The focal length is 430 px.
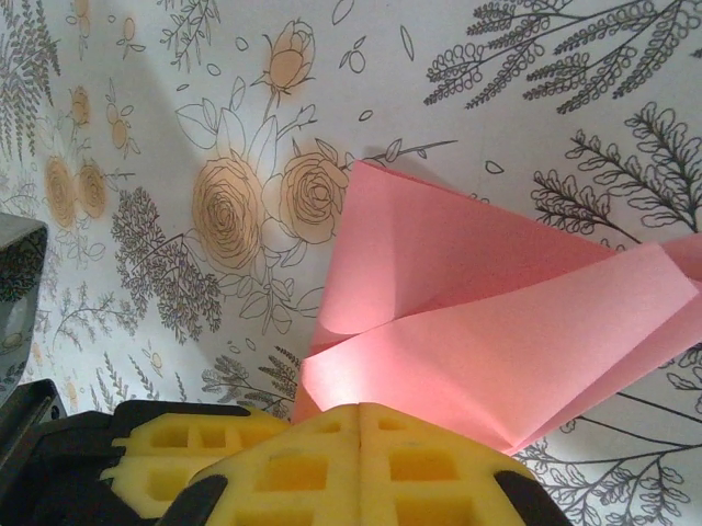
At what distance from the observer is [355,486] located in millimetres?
61

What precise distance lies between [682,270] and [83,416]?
0.484ft

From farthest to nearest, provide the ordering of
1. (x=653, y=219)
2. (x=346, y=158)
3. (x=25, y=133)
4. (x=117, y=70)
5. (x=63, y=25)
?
(x=25, y=133) → (x=63, y=25) → (x=117, y=70) → (x=346, y=158) → (x=653, y=219)

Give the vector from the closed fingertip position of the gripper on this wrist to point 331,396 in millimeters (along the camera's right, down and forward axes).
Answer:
(-8, 4, 35)

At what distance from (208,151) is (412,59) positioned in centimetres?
8.2

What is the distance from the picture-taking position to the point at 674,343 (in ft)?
0.248

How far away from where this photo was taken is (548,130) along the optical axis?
0.276ft

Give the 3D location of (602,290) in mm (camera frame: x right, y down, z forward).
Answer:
(47, 5, 80)

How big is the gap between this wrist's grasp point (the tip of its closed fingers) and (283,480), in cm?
2.5

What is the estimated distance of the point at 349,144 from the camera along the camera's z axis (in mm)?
113

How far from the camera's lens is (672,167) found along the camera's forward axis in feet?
0.240

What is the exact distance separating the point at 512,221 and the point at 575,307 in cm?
2.1

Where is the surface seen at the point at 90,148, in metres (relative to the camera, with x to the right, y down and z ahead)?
(-0.127, -0.055, 0.204)

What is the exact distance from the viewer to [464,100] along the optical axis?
9.3 centimetres

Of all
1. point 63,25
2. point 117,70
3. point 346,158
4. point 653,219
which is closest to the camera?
point 653,219

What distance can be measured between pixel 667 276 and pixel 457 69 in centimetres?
5.8

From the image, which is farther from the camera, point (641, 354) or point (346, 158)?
point (346, 158)

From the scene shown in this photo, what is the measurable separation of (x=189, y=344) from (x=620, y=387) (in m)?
0.154

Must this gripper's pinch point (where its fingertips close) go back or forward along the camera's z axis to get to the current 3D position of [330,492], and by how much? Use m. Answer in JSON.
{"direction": "back", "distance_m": 0.035}

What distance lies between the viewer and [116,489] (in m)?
0.099

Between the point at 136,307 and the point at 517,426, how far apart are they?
0.176 meters

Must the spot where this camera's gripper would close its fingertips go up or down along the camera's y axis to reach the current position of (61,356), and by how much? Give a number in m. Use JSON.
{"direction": "down", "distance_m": 0.026}

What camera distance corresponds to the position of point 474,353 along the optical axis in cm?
9.7

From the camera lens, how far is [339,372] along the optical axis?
0.407 feet

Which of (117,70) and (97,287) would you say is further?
(97,287)

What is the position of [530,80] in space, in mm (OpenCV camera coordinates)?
(35, -36, 85)
